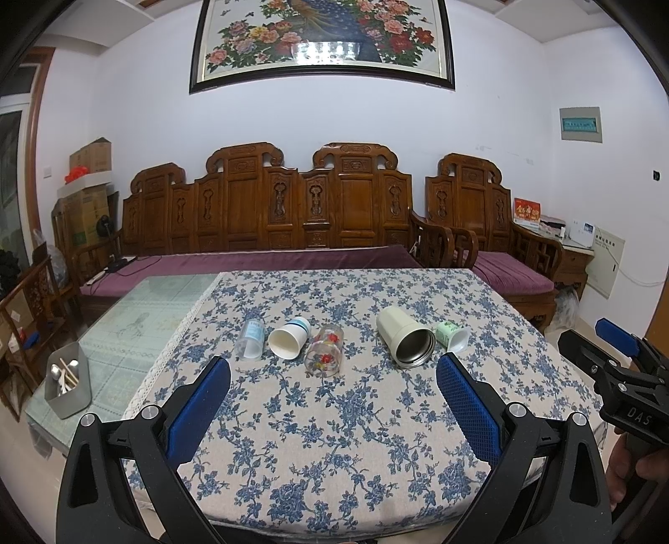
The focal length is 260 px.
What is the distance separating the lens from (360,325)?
2.041 feet

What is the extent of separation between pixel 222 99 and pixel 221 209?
2.553ft

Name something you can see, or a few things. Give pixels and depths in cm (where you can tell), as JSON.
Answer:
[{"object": "white paper cup", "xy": [289, 338], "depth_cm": 49.3}, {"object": "cream steel-lined tumbler", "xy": [405, 337]}, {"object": "small green-and-white cup", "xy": [452, 335], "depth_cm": 49.4}, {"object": "grey cutlery holder", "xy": [69, 387]}, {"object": "clear plastic cup", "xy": [250, 338]}, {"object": "table", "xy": [335, 440], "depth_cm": 33.6}]

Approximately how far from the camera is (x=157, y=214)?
1.472m

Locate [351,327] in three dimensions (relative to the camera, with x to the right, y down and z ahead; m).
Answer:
(0.041, 0.104, 0.610)

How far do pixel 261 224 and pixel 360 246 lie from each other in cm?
63.0

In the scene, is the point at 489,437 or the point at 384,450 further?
the point at 384,450

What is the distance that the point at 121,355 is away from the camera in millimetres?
462

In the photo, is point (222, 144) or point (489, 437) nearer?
point (489, 437)

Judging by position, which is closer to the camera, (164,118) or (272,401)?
(272,401)

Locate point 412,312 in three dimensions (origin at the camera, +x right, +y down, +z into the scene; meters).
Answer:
(0.214, 0.076, 0.672)

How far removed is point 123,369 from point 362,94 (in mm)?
1773

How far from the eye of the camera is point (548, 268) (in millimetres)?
1145

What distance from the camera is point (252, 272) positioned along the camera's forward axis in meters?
0.915

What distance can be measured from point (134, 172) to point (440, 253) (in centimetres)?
216.1

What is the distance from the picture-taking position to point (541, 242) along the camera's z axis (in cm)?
119.7

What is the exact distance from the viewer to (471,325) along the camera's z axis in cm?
60.7

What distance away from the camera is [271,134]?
4.549 ft
